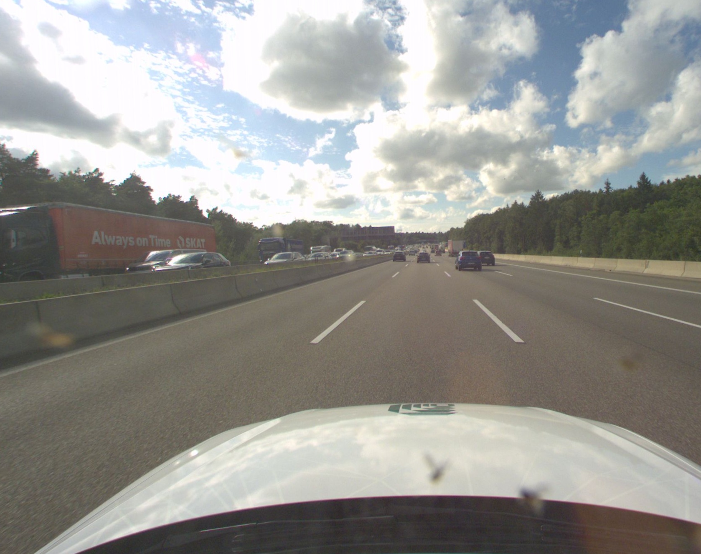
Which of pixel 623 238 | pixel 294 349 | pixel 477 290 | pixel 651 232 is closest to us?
pixel 294 349

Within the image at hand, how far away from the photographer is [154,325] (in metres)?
9.62

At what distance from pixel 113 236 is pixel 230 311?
1559cm

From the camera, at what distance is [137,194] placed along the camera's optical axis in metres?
79.9

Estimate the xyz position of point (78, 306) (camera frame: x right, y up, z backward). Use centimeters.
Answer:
(-490, -50, -850)

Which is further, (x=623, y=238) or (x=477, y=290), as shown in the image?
(x=623, y=238)

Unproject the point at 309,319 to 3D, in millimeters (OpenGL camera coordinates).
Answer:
(-831, -948, -9612)

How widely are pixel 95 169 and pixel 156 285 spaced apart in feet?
272

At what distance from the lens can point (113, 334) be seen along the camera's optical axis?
8809 millimetres

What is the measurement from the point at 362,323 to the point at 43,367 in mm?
5048

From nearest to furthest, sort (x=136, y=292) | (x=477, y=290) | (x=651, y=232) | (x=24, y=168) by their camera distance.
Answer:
(x=136, y=292) < (x=477, y=290) < (x=651, y=232) < (x=24, y=168)

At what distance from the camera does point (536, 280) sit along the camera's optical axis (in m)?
19.1

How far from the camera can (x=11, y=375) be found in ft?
19.9

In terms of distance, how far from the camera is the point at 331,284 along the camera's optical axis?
66.1 feet

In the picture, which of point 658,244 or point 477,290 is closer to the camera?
point 477,290

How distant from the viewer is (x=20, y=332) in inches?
291

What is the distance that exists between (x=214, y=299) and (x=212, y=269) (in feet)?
10.2

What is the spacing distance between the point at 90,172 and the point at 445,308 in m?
87.3

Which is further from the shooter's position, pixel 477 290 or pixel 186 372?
pixel 477 290

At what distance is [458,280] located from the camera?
67.1 ft

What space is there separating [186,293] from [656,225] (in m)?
82.4

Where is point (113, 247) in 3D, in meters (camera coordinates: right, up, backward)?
(-12.23, 1.62, -23.84)

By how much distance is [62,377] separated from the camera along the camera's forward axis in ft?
19.4
